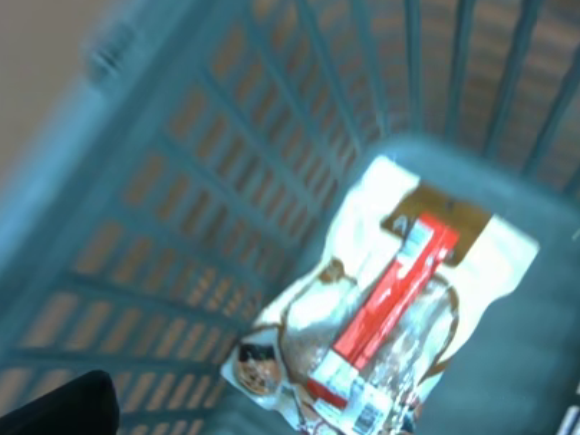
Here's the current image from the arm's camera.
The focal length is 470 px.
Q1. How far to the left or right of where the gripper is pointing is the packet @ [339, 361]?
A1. 11 mm to the left

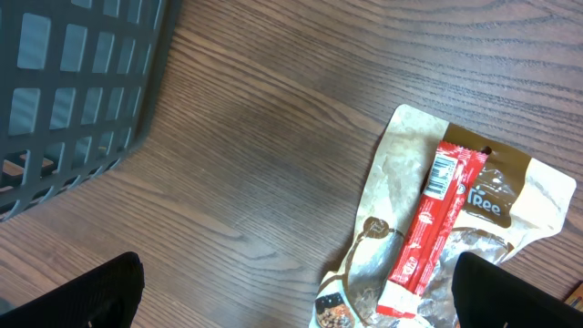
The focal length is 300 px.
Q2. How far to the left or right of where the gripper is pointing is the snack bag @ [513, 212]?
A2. 172 mm to the right

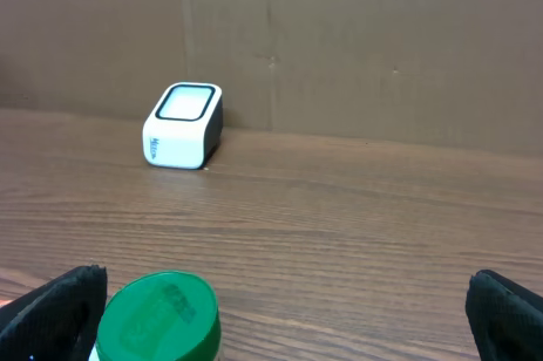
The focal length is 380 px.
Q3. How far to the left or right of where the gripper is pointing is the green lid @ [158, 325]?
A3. 70 mm to the left

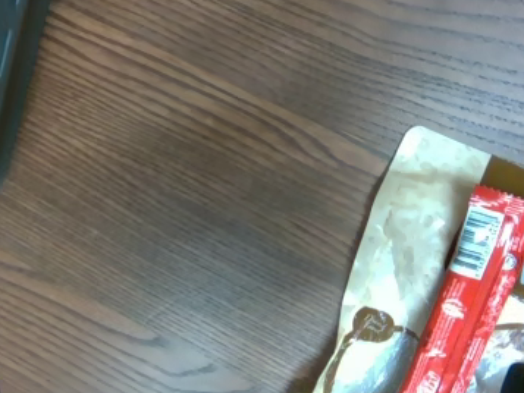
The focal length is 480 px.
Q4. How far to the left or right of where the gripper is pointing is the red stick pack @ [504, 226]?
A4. 121 mm to the right

